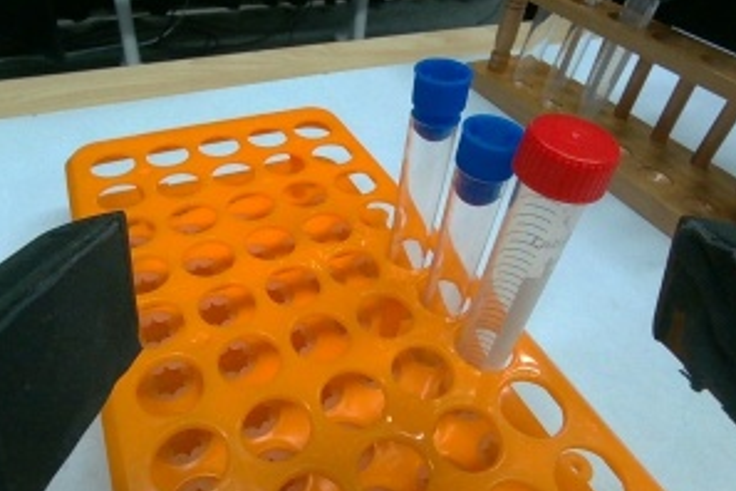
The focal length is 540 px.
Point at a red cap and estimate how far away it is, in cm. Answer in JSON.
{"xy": [566, 162], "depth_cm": 11.2}
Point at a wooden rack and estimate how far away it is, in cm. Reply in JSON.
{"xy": [670, 182], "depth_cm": 31.0}
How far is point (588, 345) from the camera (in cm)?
23.1
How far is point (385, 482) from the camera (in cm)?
13.4
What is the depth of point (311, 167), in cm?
23.2
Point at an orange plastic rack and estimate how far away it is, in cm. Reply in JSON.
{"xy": [298, 402], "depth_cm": 14.6}
